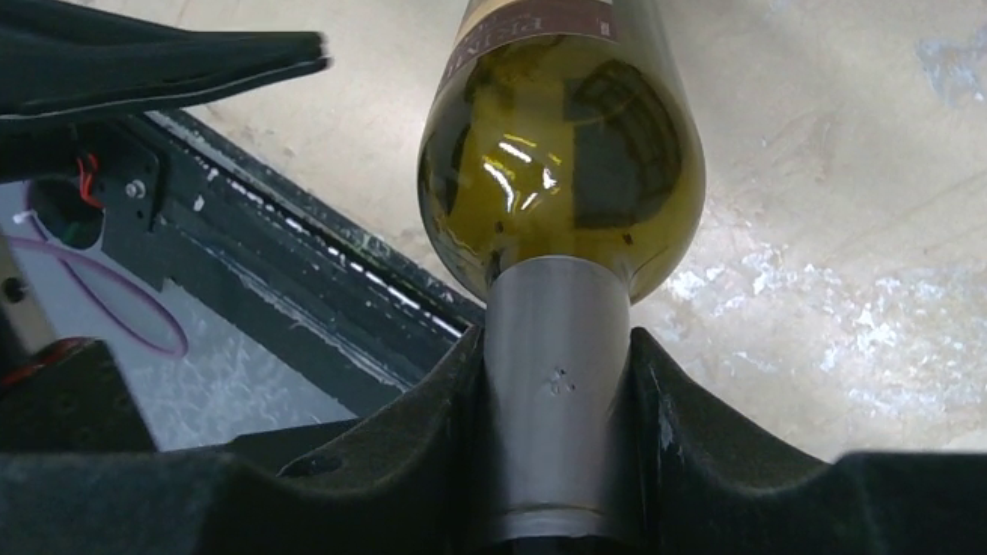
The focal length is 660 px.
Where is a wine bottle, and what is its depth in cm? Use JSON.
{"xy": [559, 150], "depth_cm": 13.5}
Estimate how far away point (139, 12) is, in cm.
45.1
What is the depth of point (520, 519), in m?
0.09
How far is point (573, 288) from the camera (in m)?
0.12
